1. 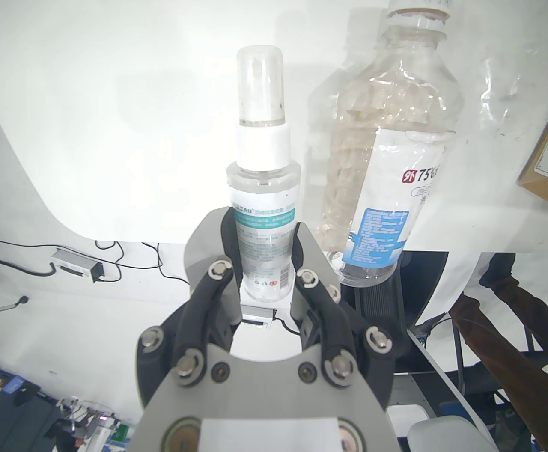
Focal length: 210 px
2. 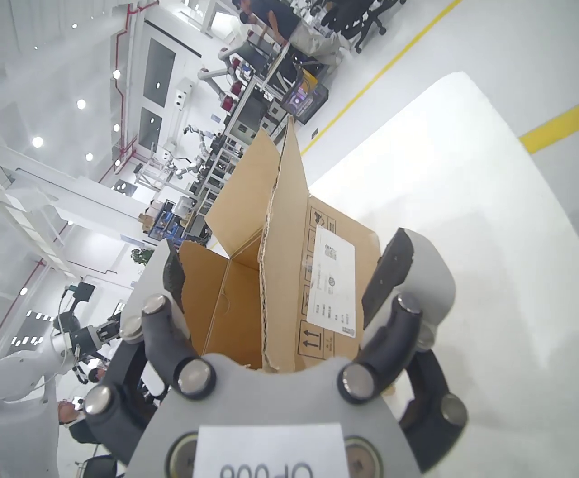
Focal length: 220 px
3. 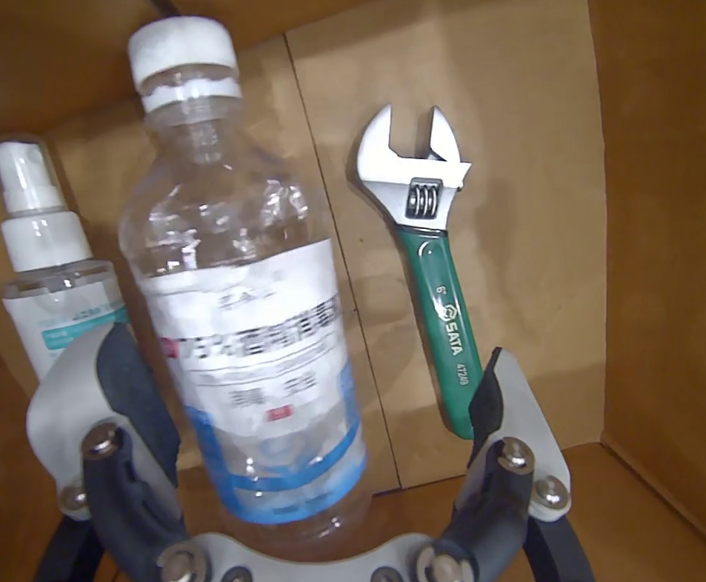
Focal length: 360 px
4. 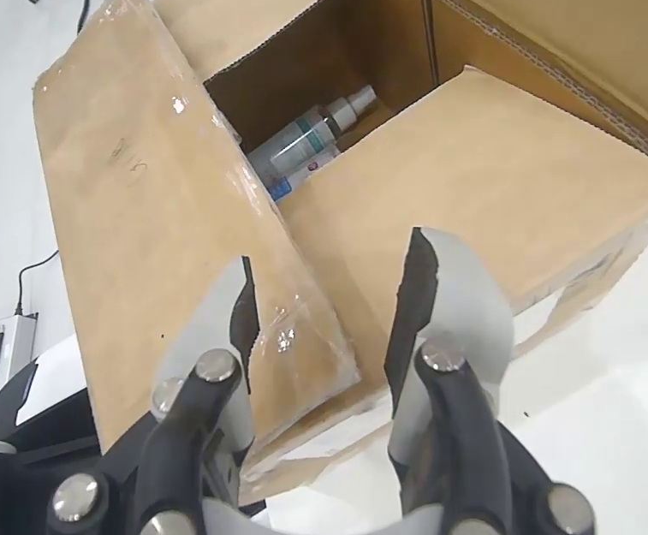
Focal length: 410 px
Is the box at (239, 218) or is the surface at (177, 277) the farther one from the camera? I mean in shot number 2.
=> As for the box at (239, 218) and the surface at (177, 277), the farther away is the box at (239, 218).
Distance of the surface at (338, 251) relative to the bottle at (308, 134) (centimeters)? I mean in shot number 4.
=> The segment joining the bottle at (308, 134) and the surface at (338, 251) has a length of 16.1 centimetres.
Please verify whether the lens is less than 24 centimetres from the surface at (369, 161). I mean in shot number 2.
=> No.
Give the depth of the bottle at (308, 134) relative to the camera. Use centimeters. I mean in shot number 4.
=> Looking through the camera, the bottle at (308, 134) is about 31.0 centimetres away.
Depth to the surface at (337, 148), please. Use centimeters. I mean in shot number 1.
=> The z-distance from the camera to the surface at (337, 148) is 14.2 centimetres.
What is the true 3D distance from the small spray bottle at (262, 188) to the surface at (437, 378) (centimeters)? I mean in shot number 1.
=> The actual distance between the small spray bottle at (262, 188) and the surface at (437, 378) is close to 81.9 centimetres.
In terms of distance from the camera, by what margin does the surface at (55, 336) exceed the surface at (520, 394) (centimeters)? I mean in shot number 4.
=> The depth offset of the surface at (55, 336) relative to the surface at (520, 394) is 109.6 centimetres.
